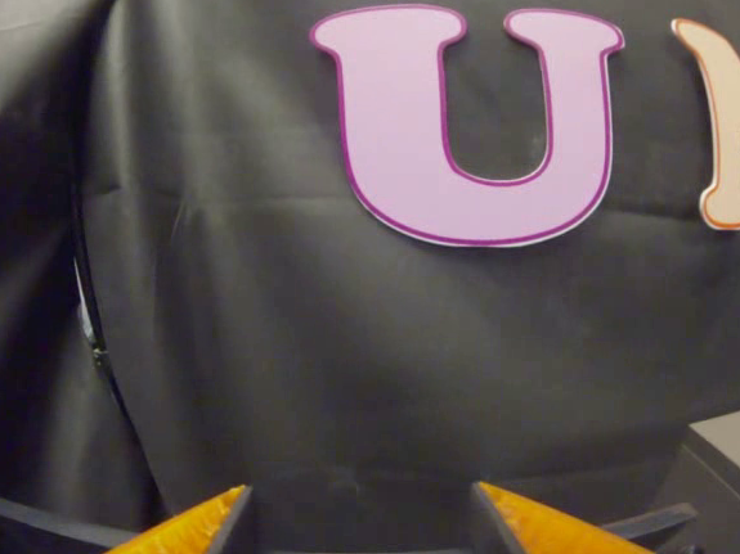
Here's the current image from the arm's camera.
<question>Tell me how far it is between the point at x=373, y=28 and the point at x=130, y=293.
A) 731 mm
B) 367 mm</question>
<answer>B</answer>
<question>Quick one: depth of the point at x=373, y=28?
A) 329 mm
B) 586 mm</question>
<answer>A</answer>
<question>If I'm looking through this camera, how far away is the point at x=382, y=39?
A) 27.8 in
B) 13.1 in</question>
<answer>B</answer>
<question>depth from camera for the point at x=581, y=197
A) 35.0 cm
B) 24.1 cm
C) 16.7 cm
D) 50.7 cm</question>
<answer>A</answer>
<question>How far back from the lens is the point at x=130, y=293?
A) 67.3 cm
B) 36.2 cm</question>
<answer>B</answer>
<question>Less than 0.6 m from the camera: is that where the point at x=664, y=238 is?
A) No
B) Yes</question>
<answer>B</answer>
